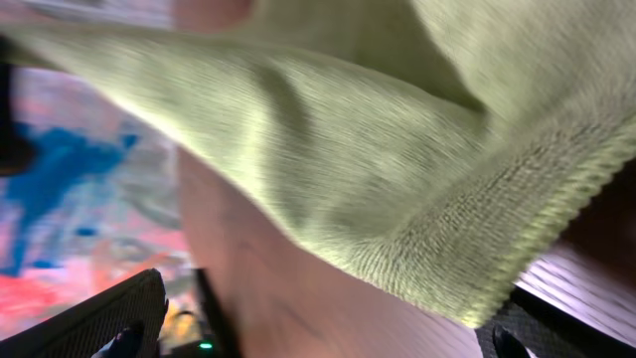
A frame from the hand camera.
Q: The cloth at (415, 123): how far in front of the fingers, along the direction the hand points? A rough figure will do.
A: 2 inches
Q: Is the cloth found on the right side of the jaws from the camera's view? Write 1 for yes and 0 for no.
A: 1
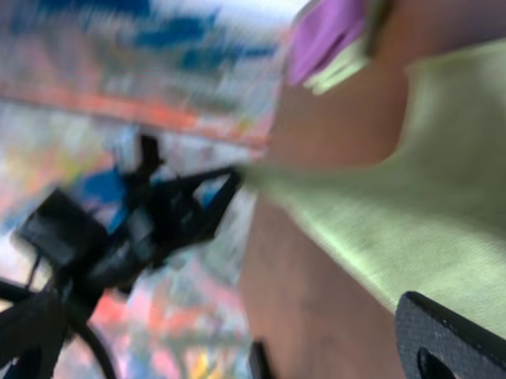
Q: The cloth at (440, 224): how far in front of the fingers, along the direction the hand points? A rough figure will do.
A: 5 inches
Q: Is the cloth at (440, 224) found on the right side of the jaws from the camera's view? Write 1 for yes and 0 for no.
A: 1
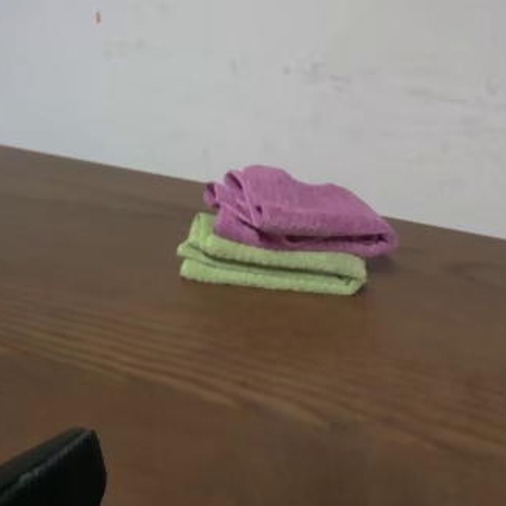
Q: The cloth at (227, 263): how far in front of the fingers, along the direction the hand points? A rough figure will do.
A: 13 inches
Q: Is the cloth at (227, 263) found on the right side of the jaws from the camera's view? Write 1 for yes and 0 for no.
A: 0
